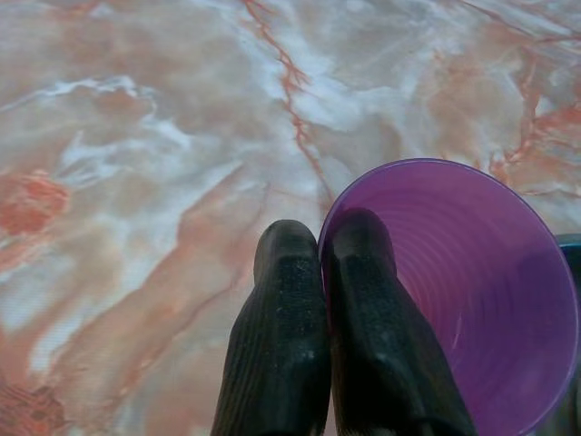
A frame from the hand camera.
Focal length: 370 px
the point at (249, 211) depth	22 cm
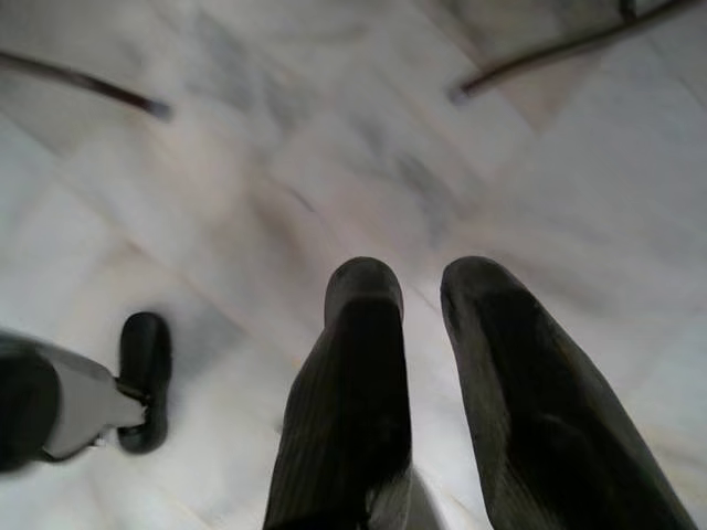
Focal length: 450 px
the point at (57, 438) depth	36 cm
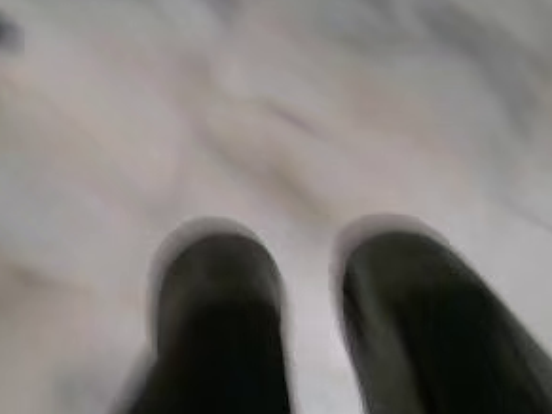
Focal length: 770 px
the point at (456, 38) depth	72 cm
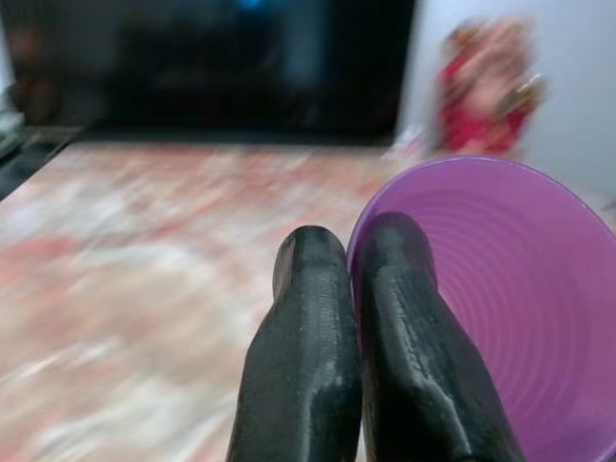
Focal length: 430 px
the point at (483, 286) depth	13 cm
